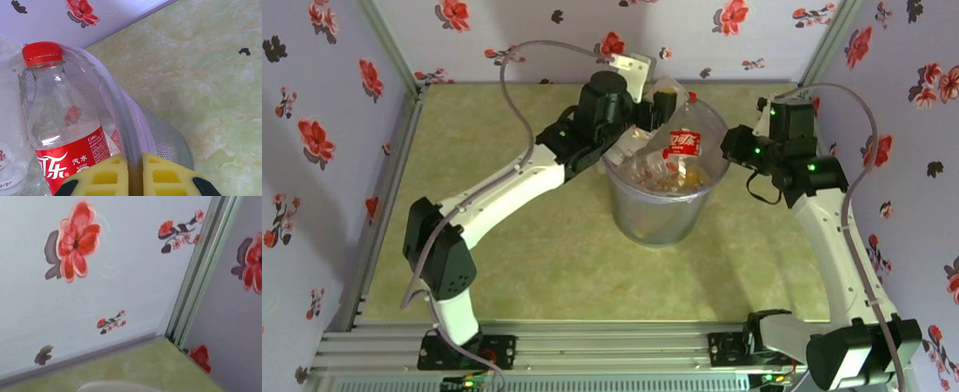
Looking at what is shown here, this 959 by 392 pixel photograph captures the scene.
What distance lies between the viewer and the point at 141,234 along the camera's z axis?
0.591m

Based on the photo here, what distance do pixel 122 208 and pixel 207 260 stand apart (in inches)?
9.01

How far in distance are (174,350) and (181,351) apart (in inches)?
3.28

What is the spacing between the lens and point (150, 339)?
740mm

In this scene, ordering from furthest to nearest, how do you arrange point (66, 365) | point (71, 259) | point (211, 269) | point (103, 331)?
1. point (211, 269)
2. point (103, 331)
3. point (66, 365)
4. point (71, 259)

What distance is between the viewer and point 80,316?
59.7 centimetres

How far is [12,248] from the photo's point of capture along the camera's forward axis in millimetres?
456

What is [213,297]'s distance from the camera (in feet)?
2.373

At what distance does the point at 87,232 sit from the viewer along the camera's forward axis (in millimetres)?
519

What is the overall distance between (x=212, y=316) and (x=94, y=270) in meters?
0.287

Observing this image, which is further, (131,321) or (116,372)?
(131,321)

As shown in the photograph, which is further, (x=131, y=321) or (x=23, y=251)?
(x=131, y=321)

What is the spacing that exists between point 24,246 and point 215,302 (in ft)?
1.327

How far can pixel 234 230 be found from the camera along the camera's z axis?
66.8cm

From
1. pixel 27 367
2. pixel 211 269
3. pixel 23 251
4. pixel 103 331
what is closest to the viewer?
pixel 23 251

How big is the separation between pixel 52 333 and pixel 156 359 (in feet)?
0.705

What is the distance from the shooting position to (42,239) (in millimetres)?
478

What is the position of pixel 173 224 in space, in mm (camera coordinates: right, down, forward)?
(69, -114, 624)

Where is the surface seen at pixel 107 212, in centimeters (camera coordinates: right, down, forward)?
(-3.4, -11.3, 52.5)

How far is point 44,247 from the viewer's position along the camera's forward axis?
1.595 feet

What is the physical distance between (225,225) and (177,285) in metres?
0.141

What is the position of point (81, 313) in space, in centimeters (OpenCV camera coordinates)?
(-8.2, 3.2, 59.5)

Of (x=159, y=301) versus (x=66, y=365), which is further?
(x=159, y=301)
